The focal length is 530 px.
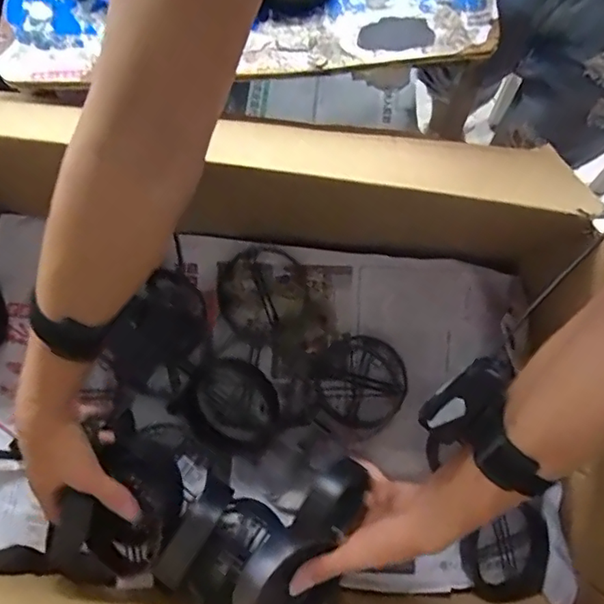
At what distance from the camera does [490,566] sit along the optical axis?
574mm

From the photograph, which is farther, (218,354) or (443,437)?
(218,354)

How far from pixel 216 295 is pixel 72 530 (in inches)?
10.69

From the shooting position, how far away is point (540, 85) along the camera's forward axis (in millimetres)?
618

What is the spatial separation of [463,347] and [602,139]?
28.0cm

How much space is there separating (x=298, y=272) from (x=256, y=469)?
8.62 inches

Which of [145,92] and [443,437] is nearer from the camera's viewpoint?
[145,92]

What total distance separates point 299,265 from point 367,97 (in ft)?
1.643

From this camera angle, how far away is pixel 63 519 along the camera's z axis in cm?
47.0

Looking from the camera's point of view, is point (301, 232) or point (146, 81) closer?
point (146, 81)

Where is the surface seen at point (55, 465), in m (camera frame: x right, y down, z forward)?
(-0.200, 0.132, 0.428)

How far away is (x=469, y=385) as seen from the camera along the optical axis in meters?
0.405

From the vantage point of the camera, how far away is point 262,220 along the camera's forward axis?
0.578m

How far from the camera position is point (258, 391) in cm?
56.8

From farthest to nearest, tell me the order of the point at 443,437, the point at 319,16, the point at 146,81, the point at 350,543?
1. the point at 319,16
2. the point at 350,543
3. the point at 443,437
4. the point at 146,81

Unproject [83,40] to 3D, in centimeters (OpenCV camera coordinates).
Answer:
(-22.0, -26.2, 53.1)

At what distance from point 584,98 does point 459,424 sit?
0.394m

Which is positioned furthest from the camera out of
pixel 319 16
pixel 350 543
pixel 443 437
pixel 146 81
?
pixel 319 16

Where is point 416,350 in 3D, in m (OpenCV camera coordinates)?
(0.129, 0.054, 0.598)

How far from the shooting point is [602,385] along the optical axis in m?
0.321

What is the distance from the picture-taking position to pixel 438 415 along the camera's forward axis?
40.4 cm

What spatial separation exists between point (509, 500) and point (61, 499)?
1.221 ft

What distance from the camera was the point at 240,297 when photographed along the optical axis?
23.68 inches
